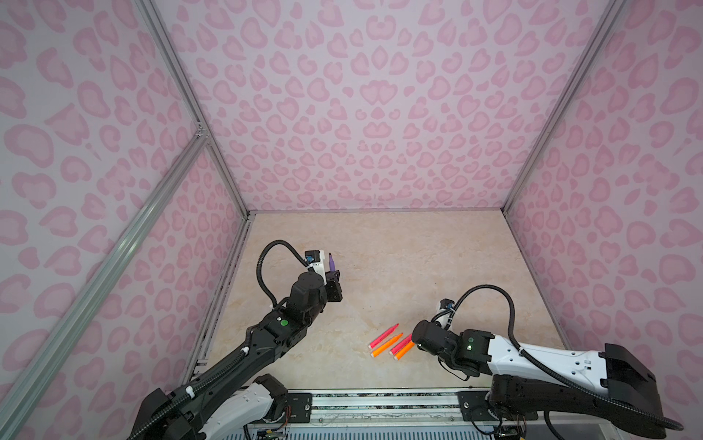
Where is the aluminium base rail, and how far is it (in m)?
(349, 415), 0.739 m
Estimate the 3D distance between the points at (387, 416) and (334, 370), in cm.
19.0
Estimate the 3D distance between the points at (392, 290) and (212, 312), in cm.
65.0
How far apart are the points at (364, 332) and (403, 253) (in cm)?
35.1
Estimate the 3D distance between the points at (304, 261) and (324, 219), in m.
0.565
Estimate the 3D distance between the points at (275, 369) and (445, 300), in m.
0.540
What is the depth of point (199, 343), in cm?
91.5
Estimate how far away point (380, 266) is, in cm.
104.7
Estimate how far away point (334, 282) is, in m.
0.690
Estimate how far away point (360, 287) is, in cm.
99.6
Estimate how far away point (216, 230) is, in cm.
106.0
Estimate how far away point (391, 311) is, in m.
0.935
